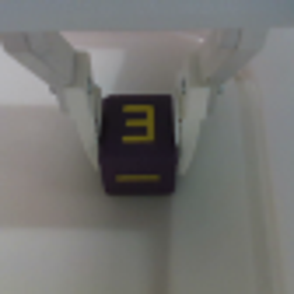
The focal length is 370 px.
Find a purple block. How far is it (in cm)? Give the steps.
Position in the image: (145, 155)
Opposite edges: (138, 96), (138, 190)
Apparent span = 190 - 96 = 94 px
Real span ≈ 4.6 cm
Depth = focal length · real span / apparent span = 370 · 4.6 / 94 = 18.1 cm
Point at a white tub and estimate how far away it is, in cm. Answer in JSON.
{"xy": [246, 229], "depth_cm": 16.4}
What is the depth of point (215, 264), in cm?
15.5
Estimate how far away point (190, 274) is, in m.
0.15
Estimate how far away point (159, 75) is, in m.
0.22
